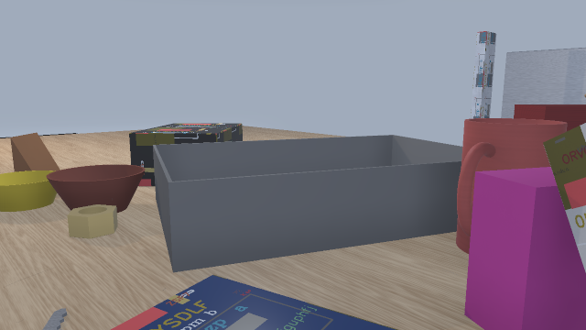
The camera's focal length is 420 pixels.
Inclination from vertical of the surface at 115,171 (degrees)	25
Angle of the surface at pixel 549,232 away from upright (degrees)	0
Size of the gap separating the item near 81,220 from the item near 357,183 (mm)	41
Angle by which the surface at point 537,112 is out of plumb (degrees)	0
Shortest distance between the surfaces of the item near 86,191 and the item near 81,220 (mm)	16
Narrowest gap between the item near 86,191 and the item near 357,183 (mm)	11
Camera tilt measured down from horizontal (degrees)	10
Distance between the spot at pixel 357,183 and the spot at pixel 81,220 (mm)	248
